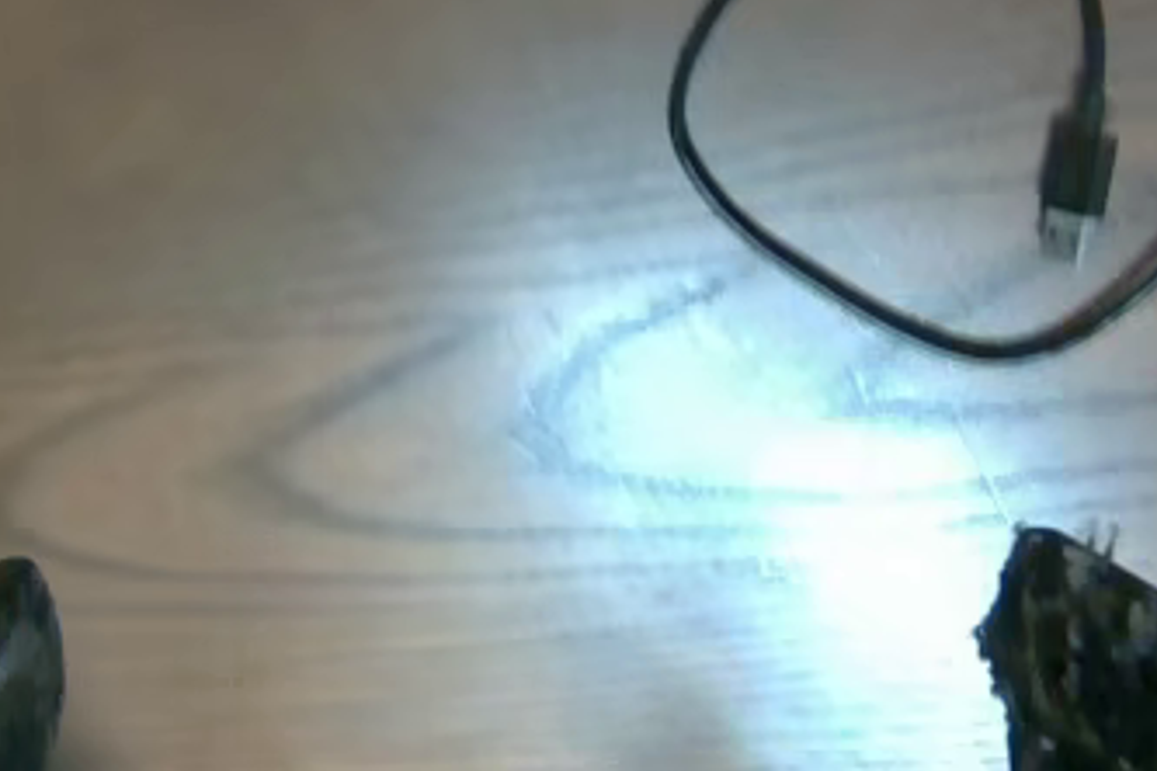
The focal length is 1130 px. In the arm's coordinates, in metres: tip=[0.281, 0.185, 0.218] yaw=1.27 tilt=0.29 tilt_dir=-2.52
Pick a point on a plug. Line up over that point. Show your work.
Plug: at (1082, 144)
Where the gripper would land: (691, 181)
Offset right in the picture ≈ 0.098 m
Offset up in the picture ≈ 0.015 m
Picture right, in the arm's axes = (cos(yaw), sin(yaw)) = (cos(1.27), sin(1.27)) = (0.296, 0.955)
Picture up, in the arm's axes = (-sin(yaw), cos(yaw)) = (-0.955, 0.296)
Move = offset right * picture right + offset up * picture up = 0.098 * (0.296, 0.955) + 0.015 * (-0.955, 0.296) = (0.015, 0.098) m
Goal = tip + move = (0.281, 0.185) + (0.015, 0.098) = (0.296, 0.283) m
Length of the move = sqrt(0.015^2 + 0.098^2) = 0.099 m
Already lined up (within 0.02 m)? 0.099 >= 0.02, so no
